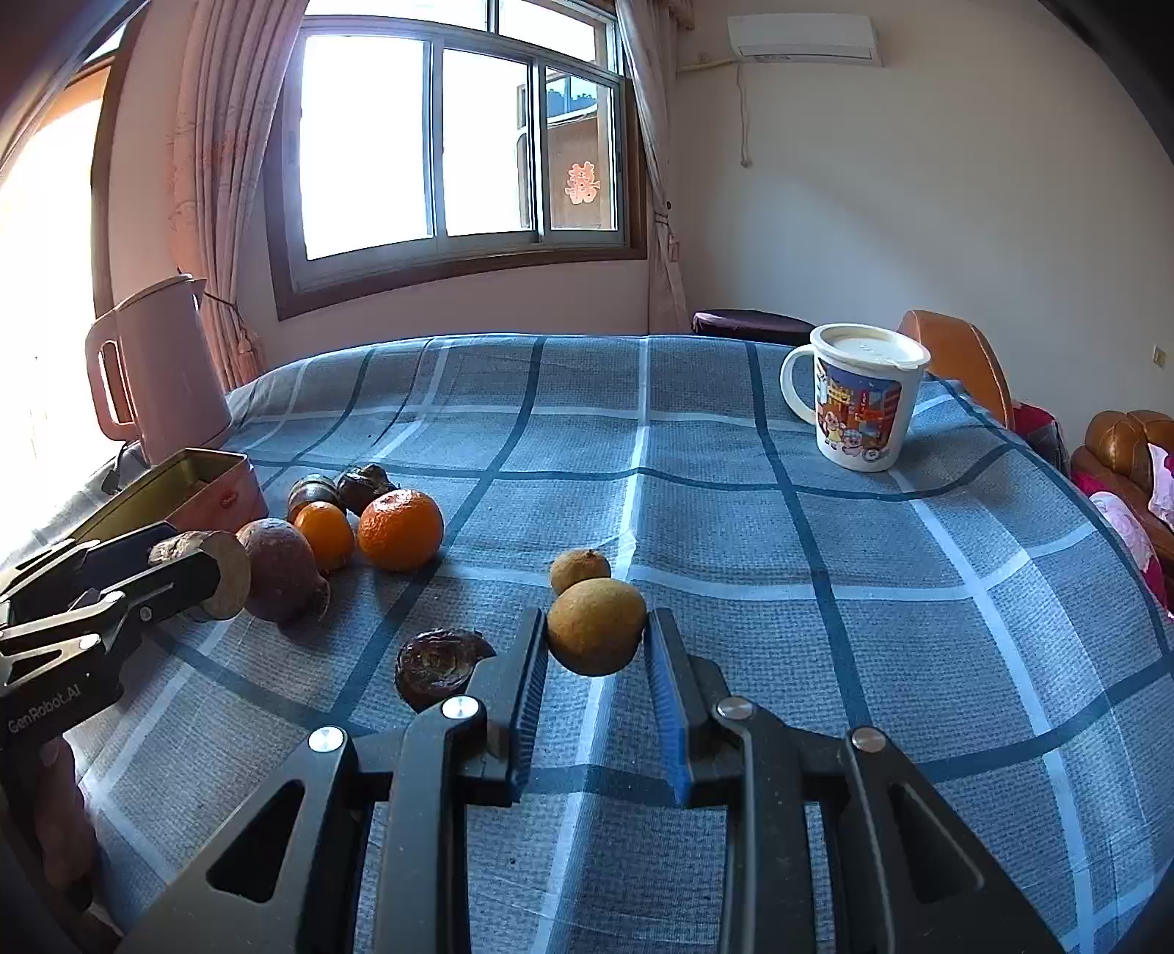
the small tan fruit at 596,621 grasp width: 25 millimetres
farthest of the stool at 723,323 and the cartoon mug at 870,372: the stool
